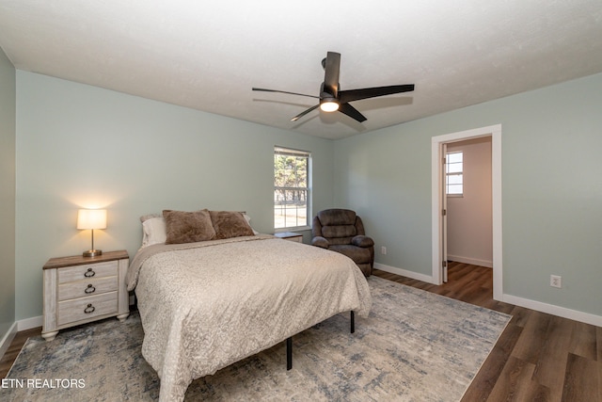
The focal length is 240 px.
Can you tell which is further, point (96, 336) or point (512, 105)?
point (512, 105)

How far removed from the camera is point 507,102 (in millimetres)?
2965

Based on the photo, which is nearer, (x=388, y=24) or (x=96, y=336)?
(x=388, y=24)

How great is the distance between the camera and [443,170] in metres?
3.72

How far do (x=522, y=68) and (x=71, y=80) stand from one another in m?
4.56

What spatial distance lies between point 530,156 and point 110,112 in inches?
194

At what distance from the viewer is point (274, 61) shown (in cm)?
217

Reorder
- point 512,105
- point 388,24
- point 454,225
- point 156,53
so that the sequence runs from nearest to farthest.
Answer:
point 388,24
point 156,53
point 512,105
point 454,225

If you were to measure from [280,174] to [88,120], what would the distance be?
106 inches

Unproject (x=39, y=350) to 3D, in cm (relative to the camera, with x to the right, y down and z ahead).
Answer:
(-220, 126, 203)

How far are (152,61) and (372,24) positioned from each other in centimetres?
191

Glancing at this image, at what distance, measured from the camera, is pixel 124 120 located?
2.87 m

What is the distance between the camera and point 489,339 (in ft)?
7.23

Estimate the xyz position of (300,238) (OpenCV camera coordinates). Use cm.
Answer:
(-1, 62, 395)

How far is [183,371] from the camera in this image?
4.21ft

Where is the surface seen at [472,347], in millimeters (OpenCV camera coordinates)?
(1481, 1266, 2082)

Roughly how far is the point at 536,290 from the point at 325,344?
8.58ft

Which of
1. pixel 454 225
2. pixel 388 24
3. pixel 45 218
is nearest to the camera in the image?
pixel 388 24

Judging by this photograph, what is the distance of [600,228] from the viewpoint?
96.1 inches

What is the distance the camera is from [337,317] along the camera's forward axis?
2.64 m

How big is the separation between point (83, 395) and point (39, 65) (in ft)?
9.28

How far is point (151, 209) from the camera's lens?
3051mm

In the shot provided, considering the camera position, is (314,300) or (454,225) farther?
(454,225)
